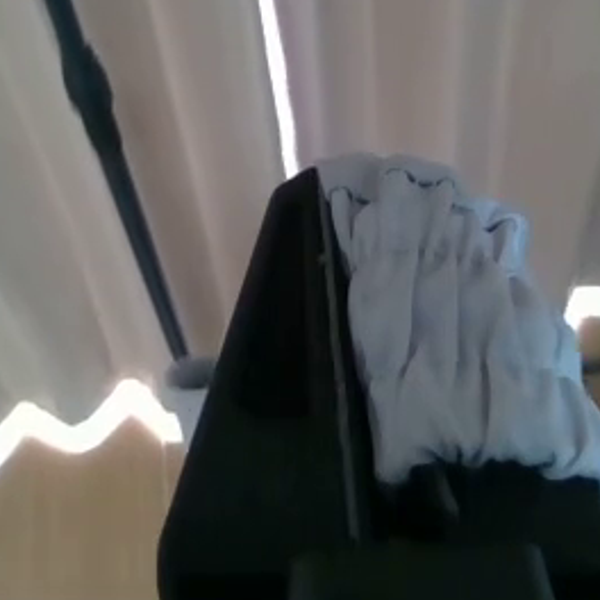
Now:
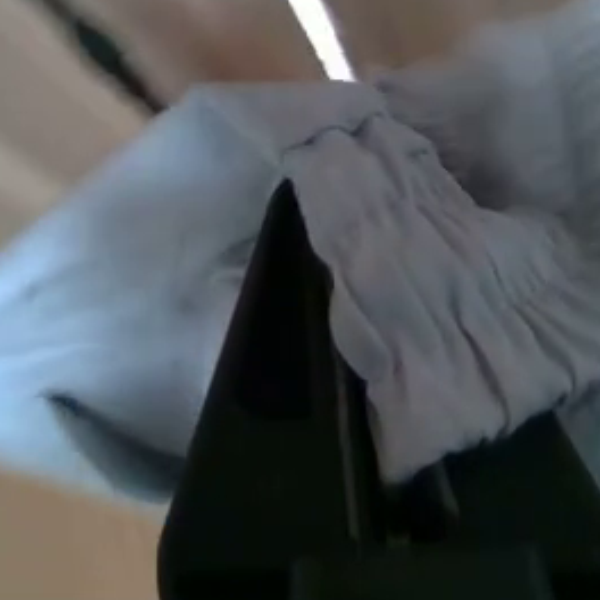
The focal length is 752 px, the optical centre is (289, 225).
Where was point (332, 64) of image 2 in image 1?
hidden
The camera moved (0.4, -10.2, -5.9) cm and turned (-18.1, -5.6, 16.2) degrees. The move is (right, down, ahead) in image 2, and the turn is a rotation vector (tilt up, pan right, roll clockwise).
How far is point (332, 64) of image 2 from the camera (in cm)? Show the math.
In image 1: hidden, so can't triangulate
Depth by eye: about 99.0 cm
